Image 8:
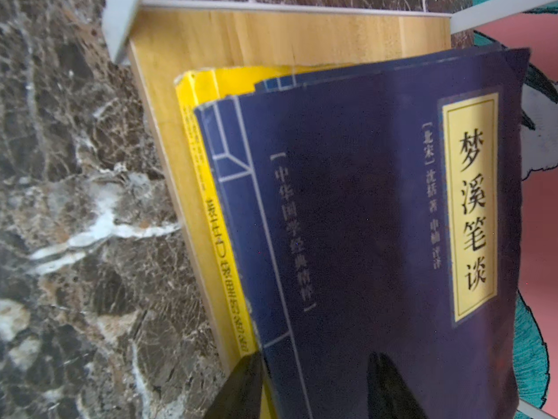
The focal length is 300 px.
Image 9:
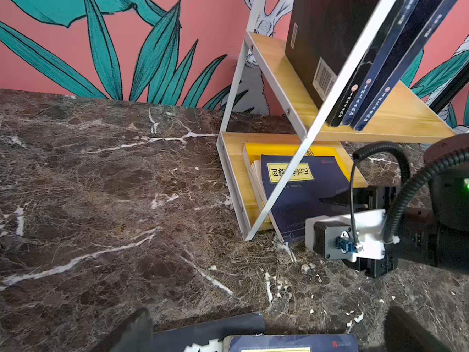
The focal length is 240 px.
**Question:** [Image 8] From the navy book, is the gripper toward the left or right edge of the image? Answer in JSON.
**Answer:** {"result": "left"}

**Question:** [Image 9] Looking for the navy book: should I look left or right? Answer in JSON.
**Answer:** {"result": "right"}

